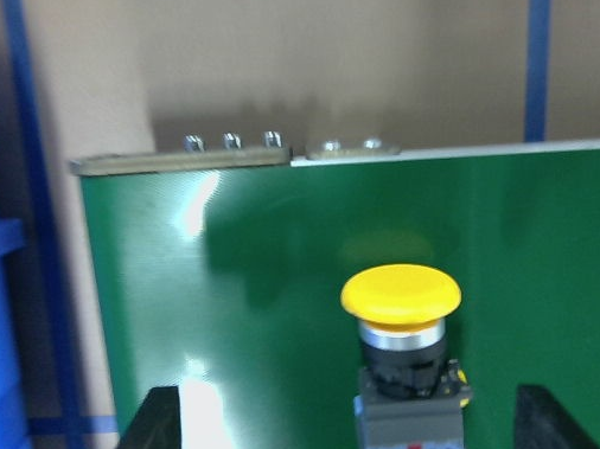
(1) What move in the plane perpendicular to the gripper's axis makes the tool tip face the yellow button head-on (centimeters)? Digits only. Count right and up as positive.
Solution: (+1.4, +2.1)
(2) Compute the distance along the gripper's forward axis from the finger tips to the yellow button. Measure in centimeters. Digits only.
Solution: 3.4
